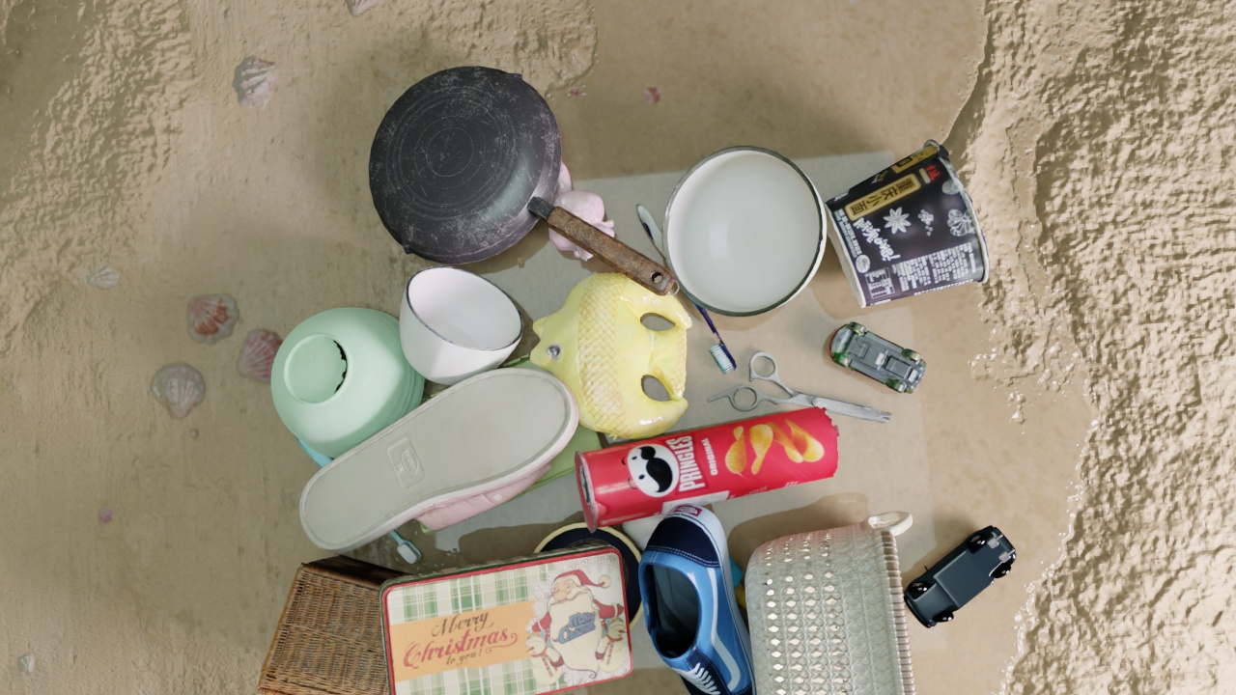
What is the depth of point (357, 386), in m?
0.799
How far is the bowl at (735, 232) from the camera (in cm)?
82.1
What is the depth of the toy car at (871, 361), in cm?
83.8
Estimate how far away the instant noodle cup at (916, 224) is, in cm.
80.2
